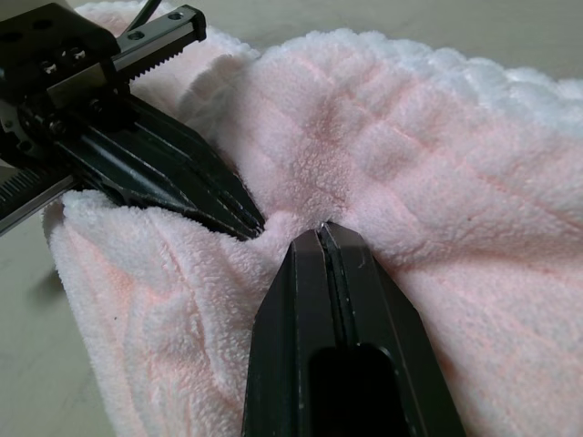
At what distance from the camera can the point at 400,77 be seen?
3.59 inches

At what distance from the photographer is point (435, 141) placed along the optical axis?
0.082 meters

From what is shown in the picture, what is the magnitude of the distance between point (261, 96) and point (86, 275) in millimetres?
73

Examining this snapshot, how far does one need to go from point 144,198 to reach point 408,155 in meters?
0.074

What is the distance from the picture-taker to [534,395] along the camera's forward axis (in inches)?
2.48

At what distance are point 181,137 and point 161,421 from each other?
0.254 feet

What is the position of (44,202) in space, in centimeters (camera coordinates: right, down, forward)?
(-8.1, -0.5, 11.8)

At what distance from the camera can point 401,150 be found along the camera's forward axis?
8.7cm

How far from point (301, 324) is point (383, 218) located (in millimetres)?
37

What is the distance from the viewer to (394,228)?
8.3 centimetres

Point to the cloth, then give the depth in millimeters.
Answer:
[436,145], 82 millimeters

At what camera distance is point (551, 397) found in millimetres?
62

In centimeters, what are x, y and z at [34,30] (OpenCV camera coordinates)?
(-7.6, -5.6, 10.6)

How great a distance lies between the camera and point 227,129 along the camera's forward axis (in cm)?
11.7

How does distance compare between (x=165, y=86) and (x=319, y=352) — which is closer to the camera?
(x=319, y=352)

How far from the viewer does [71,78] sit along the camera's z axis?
0.108m

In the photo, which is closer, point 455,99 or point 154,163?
point 455,99
